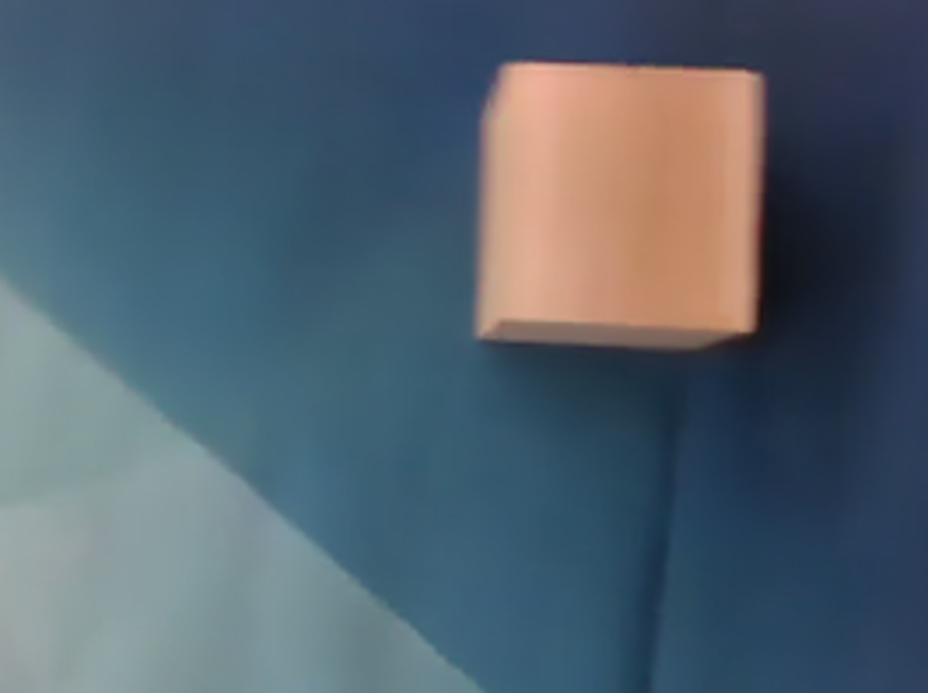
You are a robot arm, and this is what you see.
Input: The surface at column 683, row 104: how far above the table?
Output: 5.9 centimetres
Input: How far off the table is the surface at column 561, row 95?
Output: 5.8 centimetres
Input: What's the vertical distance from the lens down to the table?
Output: 43.0 centimetres
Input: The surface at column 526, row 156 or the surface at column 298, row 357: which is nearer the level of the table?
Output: the surface at column 298, row 357
